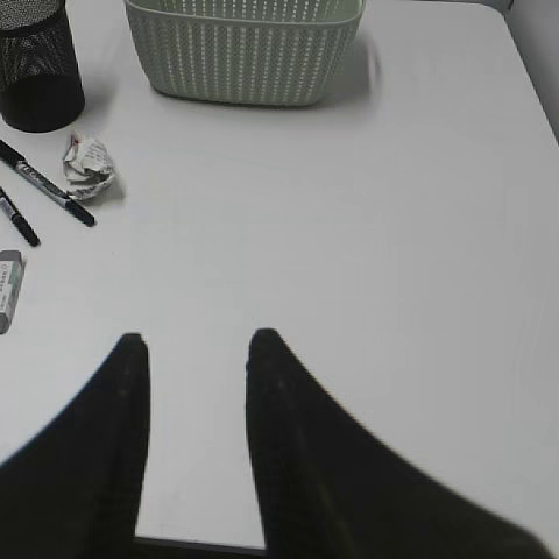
### Suppose the gripper grabbed at its current spot and missed the eraser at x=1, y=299; from the camera's view, was the eraser to the right or left of the miss?
left

### If the gripper slid straight sideways into the eraser, which side of the eraser, as the camera sees it, would take the hit, right or left?
right

